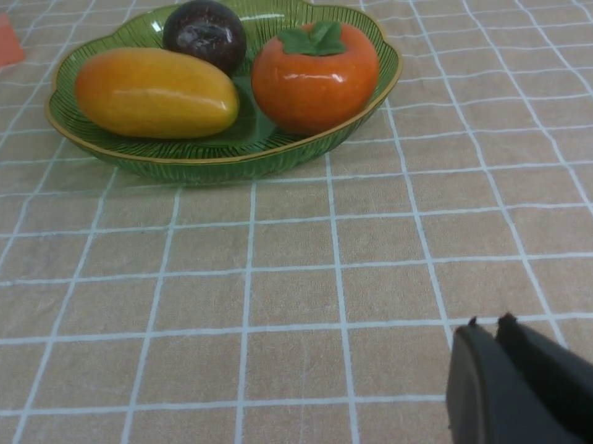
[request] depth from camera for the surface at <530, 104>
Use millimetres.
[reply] Approx. 406mm
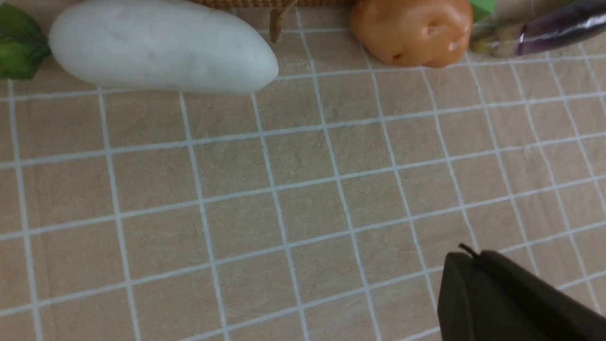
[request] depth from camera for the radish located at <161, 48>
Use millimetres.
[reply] Approx. 235mm
